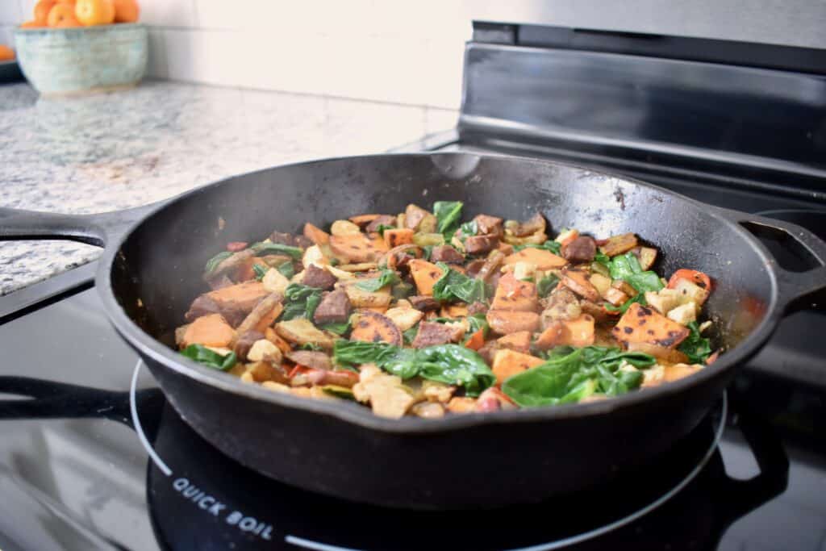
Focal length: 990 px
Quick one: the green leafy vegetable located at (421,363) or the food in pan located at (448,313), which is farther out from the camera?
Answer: the food in pan
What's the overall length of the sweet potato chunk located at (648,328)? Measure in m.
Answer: 0.031 meters
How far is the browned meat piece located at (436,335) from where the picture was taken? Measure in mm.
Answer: 429 millimeters
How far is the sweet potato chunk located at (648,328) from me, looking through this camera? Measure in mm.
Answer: 431 millimeters
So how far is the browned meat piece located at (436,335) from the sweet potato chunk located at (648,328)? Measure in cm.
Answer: 9.3 centimeters
